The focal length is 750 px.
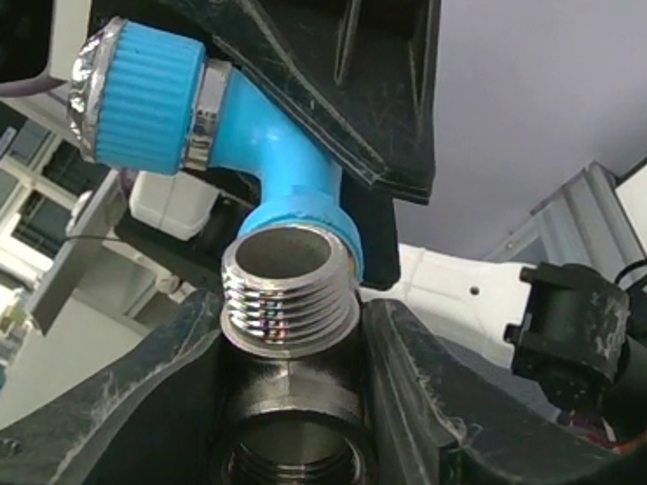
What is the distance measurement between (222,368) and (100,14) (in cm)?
15.1

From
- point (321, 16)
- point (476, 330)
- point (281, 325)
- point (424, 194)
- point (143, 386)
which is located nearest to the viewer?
point (143, 386)

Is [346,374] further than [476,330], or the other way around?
[476,330]

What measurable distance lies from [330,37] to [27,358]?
277.2 cm

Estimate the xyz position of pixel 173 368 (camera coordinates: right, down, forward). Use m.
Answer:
(-0.019, 0.016, 0.096)

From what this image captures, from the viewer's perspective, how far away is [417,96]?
189mm

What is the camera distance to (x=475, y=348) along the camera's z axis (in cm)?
54.3

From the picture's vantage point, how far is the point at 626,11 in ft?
2.266

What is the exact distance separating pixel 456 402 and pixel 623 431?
21.66 inches

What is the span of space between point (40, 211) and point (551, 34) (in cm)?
235.0

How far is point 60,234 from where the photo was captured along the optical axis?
9.019 feet

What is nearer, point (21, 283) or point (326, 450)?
point (326, 450)

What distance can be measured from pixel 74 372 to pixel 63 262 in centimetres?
198.0

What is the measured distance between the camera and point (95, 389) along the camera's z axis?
9.0cm

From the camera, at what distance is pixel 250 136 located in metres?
0.187

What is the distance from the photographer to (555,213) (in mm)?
807

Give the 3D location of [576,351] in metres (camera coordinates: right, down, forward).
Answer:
(0.166, 0.071, 0.502)

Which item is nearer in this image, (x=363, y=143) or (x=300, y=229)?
(x=300, y=229)

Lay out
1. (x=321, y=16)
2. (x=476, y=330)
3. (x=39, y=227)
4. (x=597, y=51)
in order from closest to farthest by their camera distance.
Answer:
1. (x=321, y=16)
2. (x=476, y=330)
3. (x=597, y=51)
4. (x=39, y=227)

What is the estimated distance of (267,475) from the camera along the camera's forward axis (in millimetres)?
116

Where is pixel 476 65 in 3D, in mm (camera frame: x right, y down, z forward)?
(150, -174, 732)

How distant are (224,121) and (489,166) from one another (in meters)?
0.653

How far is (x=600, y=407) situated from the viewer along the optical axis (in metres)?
0.556
